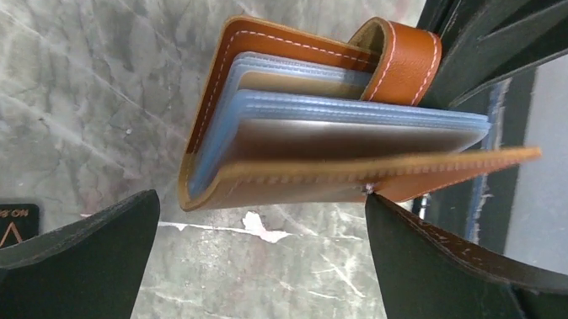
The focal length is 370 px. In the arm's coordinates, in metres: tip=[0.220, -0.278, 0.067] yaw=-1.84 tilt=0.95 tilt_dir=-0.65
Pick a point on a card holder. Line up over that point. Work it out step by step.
Card holder: pixel (253, 164)
Where the gripper would land: (260, 200)
Error right in the image ≈ -0.023 m
Error up in the image ≈ 0.017 m
Image right, in the arm's axes = (cos(yaw), sin(yaw)) = (cos(-1.84), sin(-1.84)) = (-0.266, -0.964)
Image up, in the arm's axes = (-sin(yaw), cos(yaw)) = (0.964, -0.266)
Move = error right × image right + error up × image up = -0.023 × (-0.266, -0.964) + 0.017 × (0.964, -0.266) = (0.023, 0.018) m
New position = tip + move = (0.220, -0.278) + (0.023, 0.018) = (0.243, -0.260) m
Length of the move = √(0.023² + 0.018²) = 0.029 m
Lined up to begin with (within 0.02 m)? 0.029 ≥ 0.02, so no
